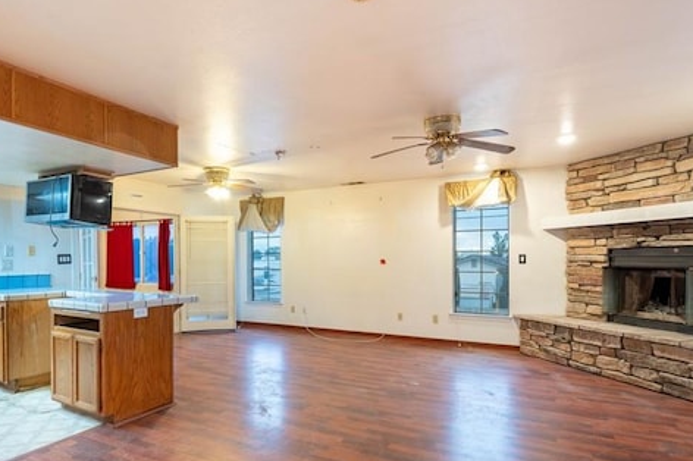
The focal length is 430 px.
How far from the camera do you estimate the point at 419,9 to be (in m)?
2.14

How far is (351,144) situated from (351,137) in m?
0.27

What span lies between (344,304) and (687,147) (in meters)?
4.66

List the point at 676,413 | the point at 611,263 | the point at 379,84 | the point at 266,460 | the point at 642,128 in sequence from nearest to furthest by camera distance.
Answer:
the point at 266,460 < the point at 379,84 < the point at 676,413 < the point at 642,128 < the point at 611,263

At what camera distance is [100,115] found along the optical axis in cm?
305

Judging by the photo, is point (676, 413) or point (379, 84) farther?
point (676, 413)

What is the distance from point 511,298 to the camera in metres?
6.06

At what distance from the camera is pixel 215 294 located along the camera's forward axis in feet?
23.5

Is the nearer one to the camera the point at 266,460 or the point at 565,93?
the point at 266,460

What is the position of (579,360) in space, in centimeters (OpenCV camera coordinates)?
(258, 147, 497)

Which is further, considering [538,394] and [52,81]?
[538,394]

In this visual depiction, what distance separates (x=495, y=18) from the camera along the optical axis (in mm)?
2263

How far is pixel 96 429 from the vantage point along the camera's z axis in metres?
2.93

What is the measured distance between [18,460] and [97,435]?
495 mm

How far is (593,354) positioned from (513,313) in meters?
1.28

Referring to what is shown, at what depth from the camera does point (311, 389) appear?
401 cm

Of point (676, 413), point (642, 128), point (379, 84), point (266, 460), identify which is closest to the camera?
point (266, 460)

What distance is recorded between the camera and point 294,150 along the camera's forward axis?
477cm

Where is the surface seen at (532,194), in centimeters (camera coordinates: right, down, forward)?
(244, -46, 602)

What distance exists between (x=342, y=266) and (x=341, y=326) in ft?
3.30

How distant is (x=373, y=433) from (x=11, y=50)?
3304 mm

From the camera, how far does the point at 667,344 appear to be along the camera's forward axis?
420 cm

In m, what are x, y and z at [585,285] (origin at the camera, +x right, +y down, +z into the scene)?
(2.87, 0.69, 5.47)
